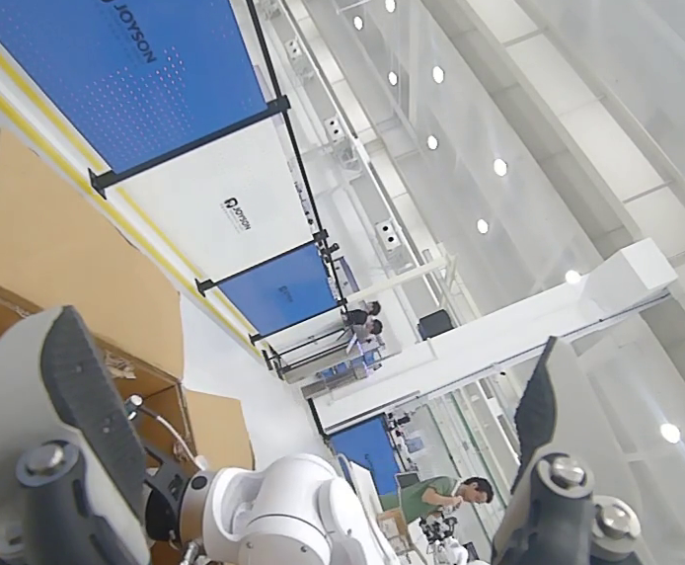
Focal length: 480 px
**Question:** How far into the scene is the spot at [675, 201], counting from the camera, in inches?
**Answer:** 225.4 in

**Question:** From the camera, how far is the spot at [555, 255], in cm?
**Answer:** 689.2 cm

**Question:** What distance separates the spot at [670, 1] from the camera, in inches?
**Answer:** 203.4 in

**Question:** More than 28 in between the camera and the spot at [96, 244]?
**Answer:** No

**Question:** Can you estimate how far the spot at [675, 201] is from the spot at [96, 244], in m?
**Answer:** 6.795 m

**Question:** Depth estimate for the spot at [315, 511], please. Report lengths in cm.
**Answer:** 37.4 cm

